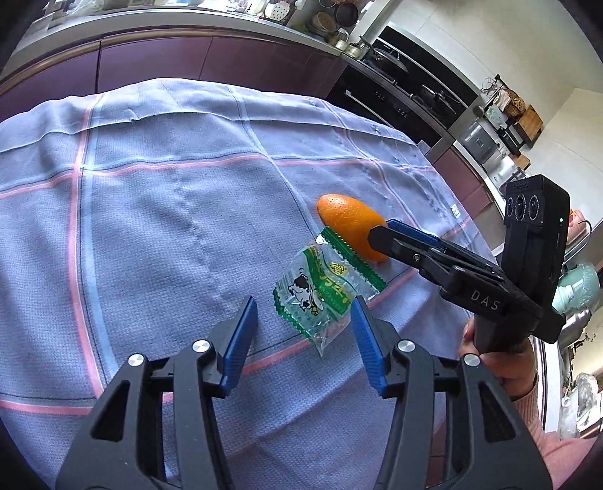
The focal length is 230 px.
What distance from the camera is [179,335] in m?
0.095

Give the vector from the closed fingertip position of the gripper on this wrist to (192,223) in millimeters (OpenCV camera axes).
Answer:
(-69, -47, 1)

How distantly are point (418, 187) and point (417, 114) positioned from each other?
122.8 centimetres

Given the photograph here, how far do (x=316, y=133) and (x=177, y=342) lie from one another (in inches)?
10.79

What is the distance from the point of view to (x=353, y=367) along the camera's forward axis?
128 millimetres

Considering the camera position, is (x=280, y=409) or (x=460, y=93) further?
(x=460, y=93)

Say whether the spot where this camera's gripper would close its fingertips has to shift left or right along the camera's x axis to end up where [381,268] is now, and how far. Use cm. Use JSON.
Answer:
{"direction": "right", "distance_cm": 6.6}

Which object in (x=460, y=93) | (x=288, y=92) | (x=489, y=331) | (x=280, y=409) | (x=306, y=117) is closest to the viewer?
(x=280, y=409)

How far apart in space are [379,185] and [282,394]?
0.256 m

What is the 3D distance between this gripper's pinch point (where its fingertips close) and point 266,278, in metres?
0.027

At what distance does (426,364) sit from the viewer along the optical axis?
6.2 cm

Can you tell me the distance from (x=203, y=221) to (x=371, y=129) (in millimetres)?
371

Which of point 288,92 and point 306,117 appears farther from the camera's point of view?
point 288,92

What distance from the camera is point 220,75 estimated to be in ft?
1.935

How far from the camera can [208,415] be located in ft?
0.151

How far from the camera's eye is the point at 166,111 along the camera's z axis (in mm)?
162

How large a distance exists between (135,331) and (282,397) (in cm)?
8.1

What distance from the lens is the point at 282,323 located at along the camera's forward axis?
0.126 metres

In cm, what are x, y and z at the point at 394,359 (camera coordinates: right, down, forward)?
(3.2, 4.2, 7.1)

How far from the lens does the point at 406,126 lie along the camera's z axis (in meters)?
1.280

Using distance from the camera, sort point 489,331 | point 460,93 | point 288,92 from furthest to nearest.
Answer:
1. point 460,93
2. point 288,92
3. point 489,331

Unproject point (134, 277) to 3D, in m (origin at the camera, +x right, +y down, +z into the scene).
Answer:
(-0.089, 0.018, 0.097)

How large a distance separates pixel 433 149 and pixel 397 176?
4.182 feet

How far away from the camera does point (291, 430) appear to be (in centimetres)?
9.1

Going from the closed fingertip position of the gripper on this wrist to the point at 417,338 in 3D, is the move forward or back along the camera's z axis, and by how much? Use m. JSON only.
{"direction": "forward", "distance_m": 0.036}

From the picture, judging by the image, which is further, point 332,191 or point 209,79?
point 209,79

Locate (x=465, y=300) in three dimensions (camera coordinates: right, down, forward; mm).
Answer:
(86, 31, 100)
